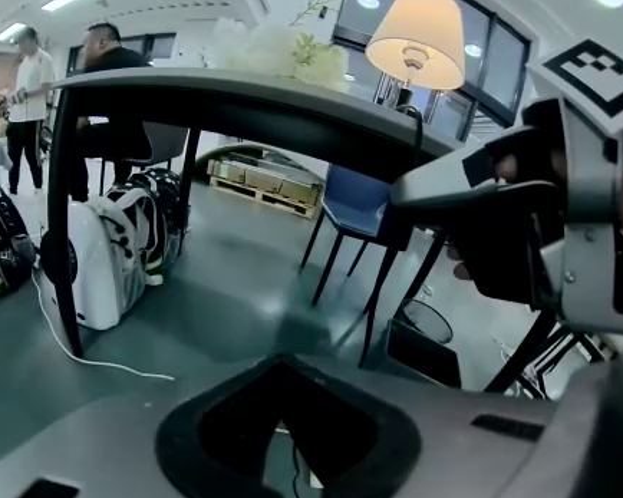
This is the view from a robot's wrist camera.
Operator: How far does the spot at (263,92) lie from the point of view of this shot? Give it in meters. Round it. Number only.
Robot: 0.17
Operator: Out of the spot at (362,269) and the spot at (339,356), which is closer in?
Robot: spot at (339,356)
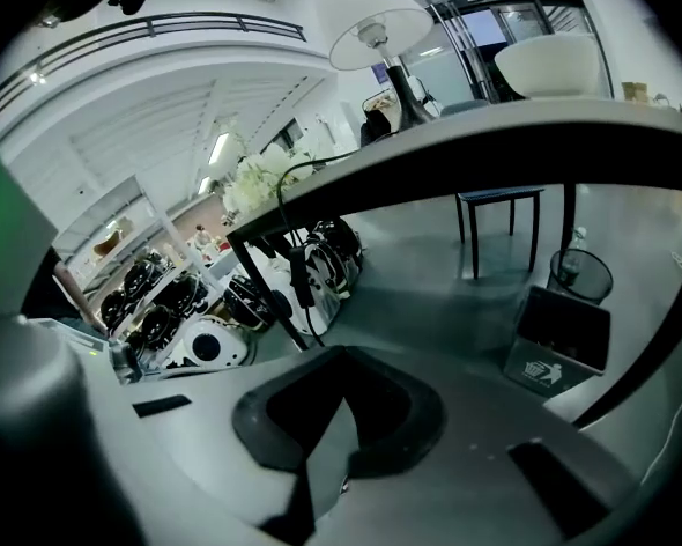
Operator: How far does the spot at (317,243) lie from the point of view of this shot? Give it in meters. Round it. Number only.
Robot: 1.02
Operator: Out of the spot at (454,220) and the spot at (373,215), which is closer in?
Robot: spot at (454,220)
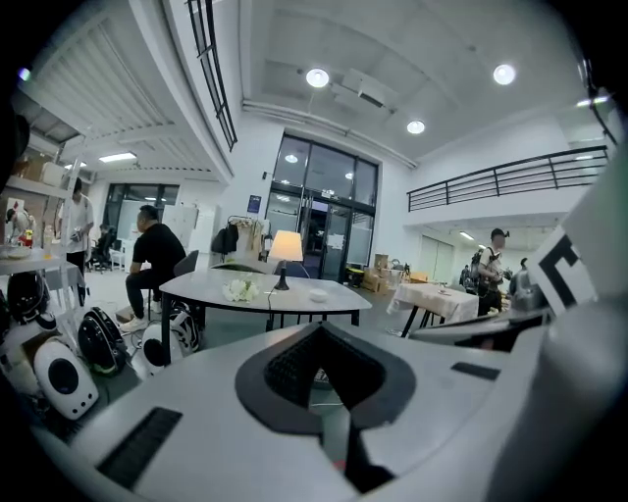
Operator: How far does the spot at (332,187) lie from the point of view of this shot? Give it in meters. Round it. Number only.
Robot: 4.44
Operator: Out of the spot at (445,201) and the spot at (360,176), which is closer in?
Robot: spot at (445,201)
